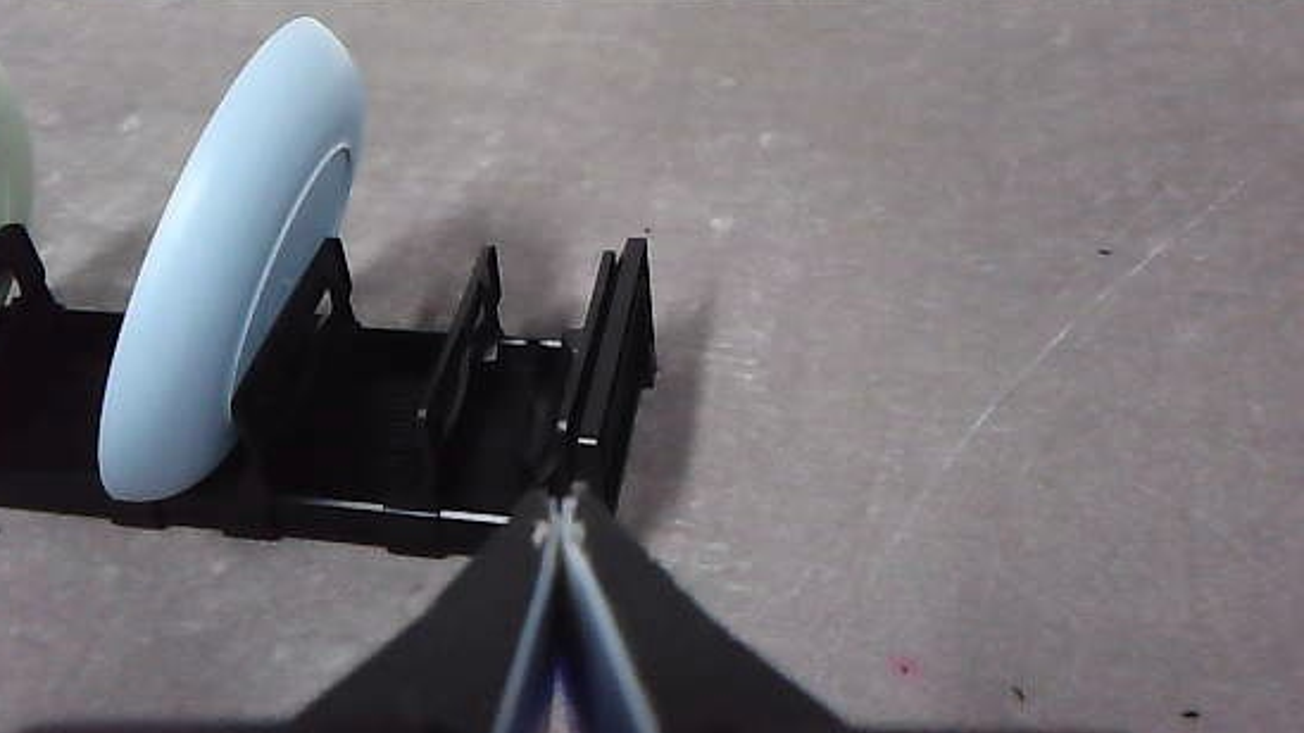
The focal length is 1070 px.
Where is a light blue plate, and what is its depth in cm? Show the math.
Pixel: (265, 184)
Edges: (116, 495), (338, 42)
Apparent span = sqrt((338 - 116)^2 + (495 - 42)^2) = 504 px
Actual span ≈ 18.0 cm
Distance from the camera = focal length * actual span / apparent span = 1070 * 18.0 / 504 = 38.2 cm
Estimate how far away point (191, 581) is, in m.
0.435
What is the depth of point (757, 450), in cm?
45.8
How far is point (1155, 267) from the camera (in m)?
0.516
